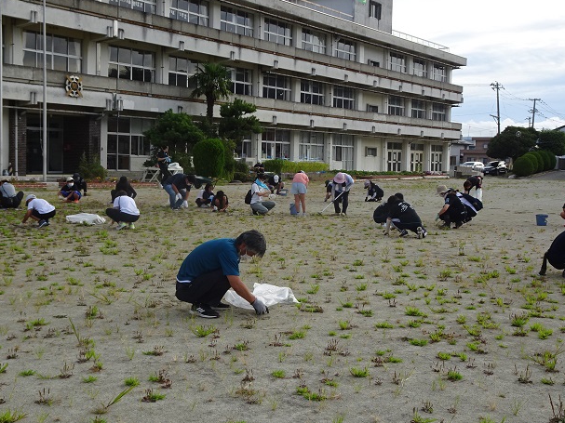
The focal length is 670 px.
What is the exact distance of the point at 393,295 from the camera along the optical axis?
30.5 feet

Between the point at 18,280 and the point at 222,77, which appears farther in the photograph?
the point at 222,77

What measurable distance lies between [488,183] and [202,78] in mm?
22931

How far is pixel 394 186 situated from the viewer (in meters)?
43.8

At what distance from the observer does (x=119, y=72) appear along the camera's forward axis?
1642 inches

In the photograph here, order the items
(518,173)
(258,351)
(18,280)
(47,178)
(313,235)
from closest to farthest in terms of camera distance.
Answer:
(258,351), (18,280), (313,235), (47,178), (518,173)

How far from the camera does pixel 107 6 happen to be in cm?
3846

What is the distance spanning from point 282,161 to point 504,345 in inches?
1636

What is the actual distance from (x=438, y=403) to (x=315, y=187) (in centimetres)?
3416

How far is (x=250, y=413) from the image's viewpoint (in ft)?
16.6

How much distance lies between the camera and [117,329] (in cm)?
736

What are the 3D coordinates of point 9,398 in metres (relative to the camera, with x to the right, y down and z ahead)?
(-2.13, 1.46, 5.28)

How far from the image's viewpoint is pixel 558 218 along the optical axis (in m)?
21.2

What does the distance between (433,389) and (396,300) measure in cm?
343

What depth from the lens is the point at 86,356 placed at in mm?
6334

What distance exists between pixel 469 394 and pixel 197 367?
2.36m

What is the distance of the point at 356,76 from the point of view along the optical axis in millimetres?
61987

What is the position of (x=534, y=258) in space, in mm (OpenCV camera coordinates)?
(4723, 886, 12643)

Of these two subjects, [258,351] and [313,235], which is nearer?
[258,351]

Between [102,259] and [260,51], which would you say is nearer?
[102,259]

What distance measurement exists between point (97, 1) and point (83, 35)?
220 cm

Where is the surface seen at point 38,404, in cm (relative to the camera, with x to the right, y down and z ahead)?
(-186, 148, 515)

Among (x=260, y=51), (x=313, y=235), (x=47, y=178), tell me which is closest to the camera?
(x=313, y=235)
